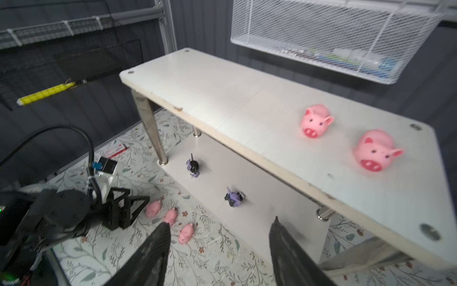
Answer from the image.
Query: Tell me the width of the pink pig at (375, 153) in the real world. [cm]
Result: 4.1
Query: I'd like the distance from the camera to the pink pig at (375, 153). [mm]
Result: 164
